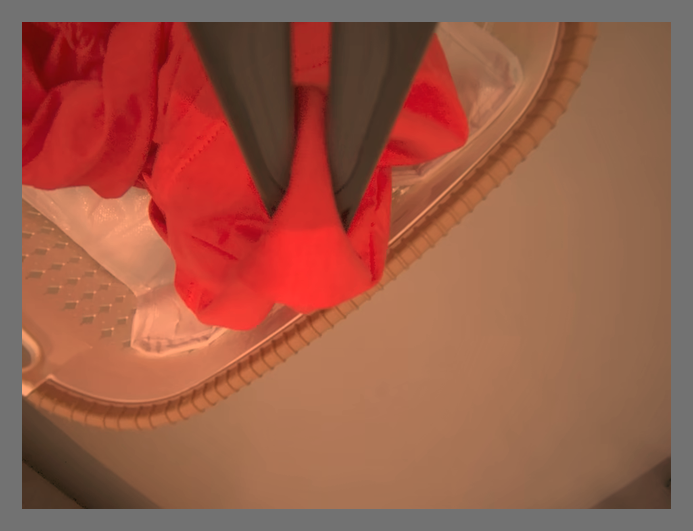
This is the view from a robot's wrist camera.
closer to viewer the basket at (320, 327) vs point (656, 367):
The basket at (320, 327)
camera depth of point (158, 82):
11.9 cm
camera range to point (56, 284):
17.6 cm
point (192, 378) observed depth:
15.9 cm
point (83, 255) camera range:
20.5 cm
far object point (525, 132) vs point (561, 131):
Point (561, 131)
